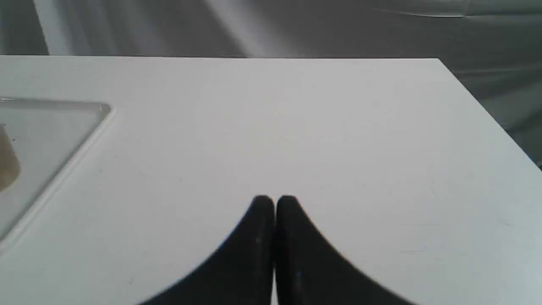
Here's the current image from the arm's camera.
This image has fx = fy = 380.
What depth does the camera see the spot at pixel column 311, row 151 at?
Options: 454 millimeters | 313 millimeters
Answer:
454 millimeters
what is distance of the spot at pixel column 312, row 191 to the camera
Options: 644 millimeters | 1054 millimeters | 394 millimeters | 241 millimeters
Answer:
394 millimeters
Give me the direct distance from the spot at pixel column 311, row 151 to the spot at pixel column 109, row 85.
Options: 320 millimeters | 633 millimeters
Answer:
320 millimeters
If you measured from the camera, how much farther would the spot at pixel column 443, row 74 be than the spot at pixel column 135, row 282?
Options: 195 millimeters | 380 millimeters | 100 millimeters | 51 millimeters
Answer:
380 millimeters
